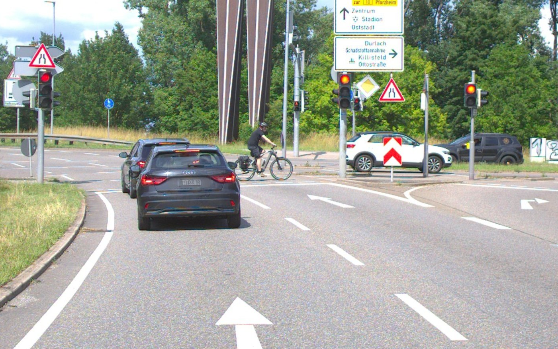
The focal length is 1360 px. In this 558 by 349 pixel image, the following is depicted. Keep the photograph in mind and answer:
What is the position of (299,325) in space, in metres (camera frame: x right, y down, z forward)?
(0.17, 1.23, 11.20)

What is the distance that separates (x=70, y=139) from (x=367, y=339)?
215 feet

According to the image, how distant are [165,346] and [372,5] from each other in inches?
1336

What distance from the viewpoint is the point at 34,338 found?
10.4 m

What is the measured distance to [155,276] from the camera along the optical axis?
15.0 meters

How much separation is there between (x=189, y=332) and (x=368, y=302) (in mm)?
2468

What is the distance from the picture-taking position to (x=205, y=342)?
1017 cm

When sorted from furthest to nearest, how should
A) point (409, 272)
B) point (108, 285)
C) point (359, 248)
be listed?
point (359, 248), point (409, 272), point (108, 285)

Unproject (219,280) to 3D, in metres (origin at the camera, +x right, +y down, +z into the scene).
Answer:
(-0.64, 1.13, 14.62)

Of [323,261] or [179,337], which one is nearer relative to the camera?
[179,337]

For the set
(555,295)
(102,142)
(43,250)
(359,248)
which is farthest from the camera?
(102,142)

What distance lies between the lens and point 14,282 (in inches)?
530

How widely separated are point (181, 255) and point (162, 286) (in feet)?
11.7

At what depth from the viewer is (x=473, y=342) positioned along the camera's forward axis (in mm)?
10252

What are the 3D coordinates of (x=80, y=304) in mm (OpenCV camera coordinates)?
(-1837, 1189, 12613)

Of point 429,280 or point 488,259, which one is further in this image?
point 488,259

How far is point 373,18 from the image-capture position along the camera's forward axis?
142ft

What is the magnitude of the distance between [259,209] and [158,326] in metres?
16.3

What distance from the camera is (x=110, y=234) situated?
2162 cm

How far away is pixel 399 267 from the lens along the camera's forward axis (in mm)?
15936

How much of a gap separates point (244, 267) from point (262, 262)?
0.51 metres

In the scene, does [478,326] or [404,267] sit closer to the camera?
[478,326]

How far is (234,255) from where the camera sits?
17533 mm
